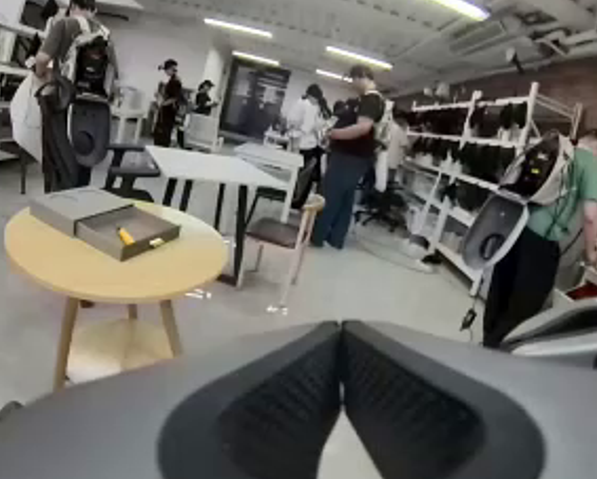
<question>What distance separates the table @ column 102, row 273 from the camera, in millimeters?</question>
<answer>Close to 657mm.</answer>
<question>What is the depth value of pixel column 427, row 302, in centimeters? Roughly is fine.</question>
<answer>The depth is 249cm.</answer>
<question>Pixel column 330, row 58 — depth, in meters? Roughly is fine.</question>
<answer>Maybe 4.69m.</answer>
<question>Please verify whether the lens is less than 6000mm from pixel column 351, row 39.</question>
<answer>yes</answer>
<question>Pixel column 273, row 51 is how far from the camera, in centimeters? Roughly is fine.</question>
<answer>471cm.</answer>
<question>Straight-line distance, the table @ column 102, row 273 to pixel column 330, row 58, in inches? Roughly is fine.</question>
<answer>It comes to 203in.</answer>
